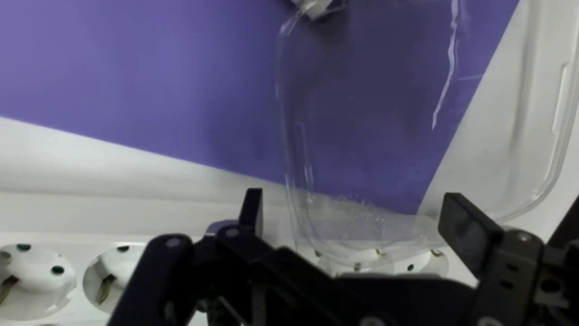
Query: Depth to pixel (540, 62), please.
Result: ~23.2 cm.
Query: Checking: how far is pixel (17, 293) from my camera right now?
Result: ~15.9 cm.
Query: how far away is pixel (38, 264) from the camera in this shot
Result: ~16.0 cm.
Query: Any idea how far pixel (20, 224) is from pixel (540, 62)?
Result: ~32.0 cm.
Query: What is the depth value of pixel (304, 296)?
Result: ~8.0 cm.
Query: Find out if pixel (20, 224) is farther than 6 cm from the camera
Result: Yes.
